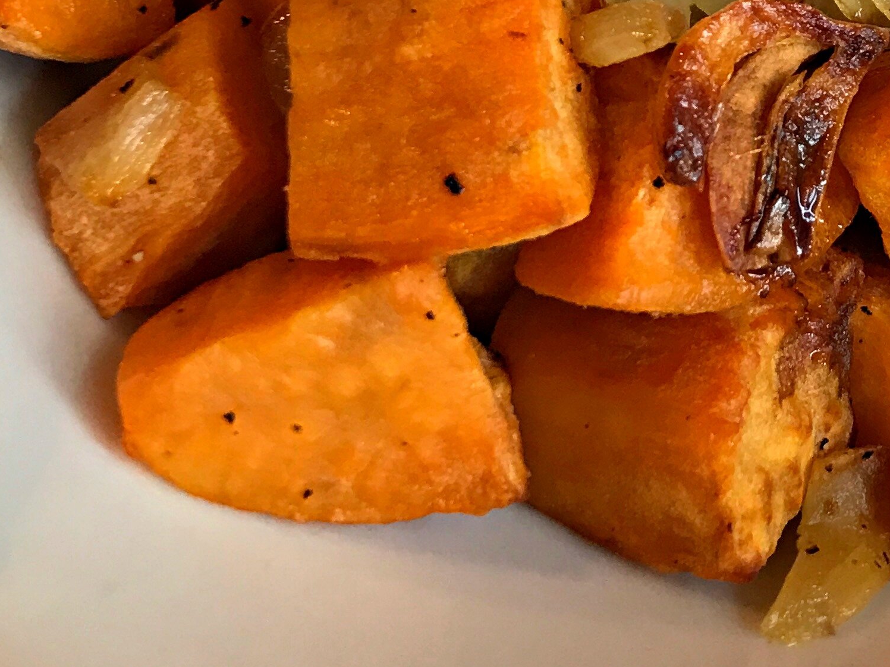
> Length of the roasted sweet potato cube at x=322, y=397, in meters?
0.032
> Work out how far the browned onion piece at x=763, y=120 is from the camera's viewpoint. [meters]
0.190
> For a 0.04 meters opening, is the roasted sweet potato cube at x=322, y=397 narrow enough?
Yep.
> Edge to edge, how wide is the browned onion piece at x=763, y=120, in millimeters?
15
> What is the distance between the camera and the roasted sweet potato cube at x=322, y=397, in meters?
0.182
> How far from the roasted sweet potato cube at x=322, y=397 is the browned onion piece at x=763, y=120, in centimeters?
4.2
